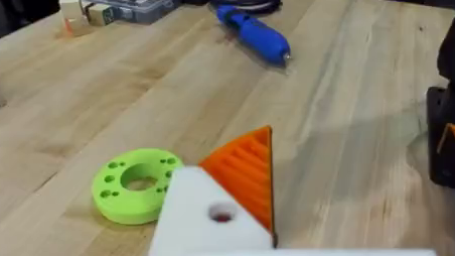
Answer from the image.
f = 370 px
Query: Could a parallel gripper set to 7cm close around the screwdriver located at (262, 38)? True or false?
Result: true
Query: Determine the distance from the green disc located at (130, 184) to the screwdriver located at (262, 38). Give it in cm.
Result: 31.6cm
